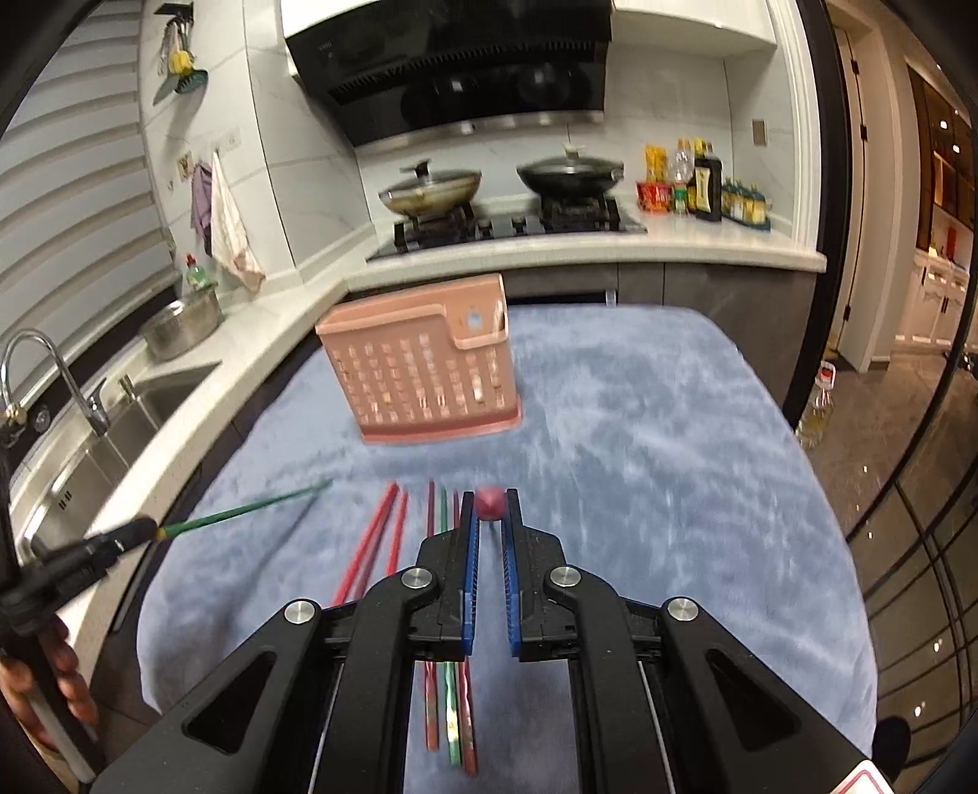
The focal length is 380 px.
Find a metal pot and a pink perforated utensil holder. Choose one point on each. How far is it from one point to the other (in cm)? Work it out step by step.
Metal pot: pixel (572, 178), depth ≈ 86.9 cm
Pink perforated utensil holder: pixel (422, 360), depth ≈ 35.2 cm
Difference across the image ≈ 64.6 cm
Depth difference = 86.9 − 35.2 = 51.7 cm
Straight-line distance = √(difference across the image² + depth difference²) = √(64.6² + 51.7²) = 82.7 cm
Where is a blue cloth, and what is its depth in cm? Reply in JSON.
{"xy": [650, 451], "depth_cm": 33.3}
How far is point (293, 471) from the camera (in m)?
0.398
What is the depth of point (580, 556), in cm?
26.7
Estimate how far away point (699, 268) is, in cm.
78.9
